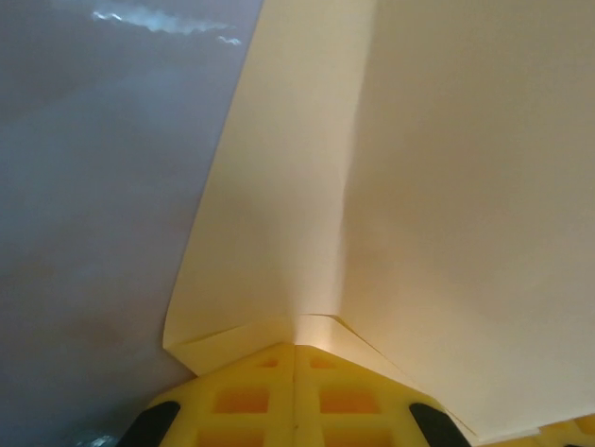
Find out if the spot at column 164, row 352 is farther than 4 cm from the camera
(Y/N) Y.
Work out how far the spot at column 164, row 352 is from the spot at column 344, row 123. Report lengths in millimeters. 61 mm.
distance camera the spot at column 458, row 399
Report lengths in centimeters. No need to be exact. 12 cm.
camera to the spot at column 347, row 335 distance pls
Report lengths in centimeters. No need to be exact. 10 cm.
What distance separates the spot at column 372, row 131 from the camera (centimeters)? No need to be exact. 8 cm.
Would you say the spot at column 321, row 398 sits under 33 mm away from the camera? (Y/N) N.
